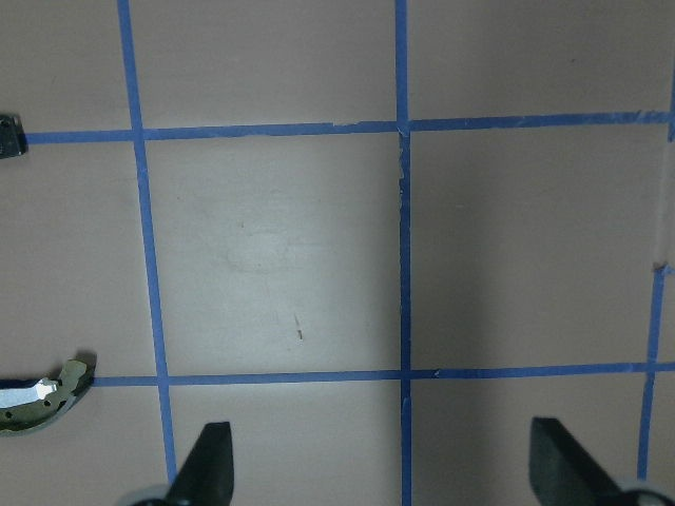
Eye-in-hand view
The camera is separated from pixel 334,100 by 17.2 inches.
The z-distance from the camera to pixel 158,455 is 19.9 inches.
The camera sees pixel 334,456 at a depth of 19.8 inches.
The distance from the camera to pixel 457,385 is 19.2 inches.
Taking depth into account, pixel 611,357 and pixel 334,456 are 11.5 inches apart.
